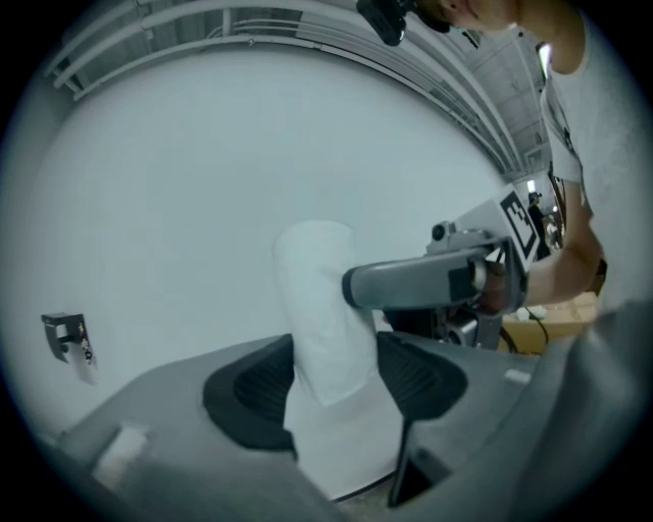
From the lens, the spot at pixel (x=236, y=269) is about 30 centimeters away.
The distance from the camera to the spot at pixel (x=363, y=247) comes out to 41 centimeters.
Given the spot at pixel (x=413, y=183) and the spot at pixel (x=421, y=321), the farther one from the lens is the spot at pixel (x=413, y=183).
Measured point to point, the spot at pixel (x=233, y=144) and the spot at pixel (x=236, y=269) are 35 centimeters apart.
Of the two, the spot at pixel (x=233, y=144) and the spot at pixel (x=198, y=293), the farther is the spot at pixel (x=233, y=144).
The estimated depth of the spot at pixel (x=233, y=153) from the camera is 32 centimeters.
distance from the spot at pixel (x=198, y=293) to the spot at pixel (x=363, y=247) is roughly 41 centimeters
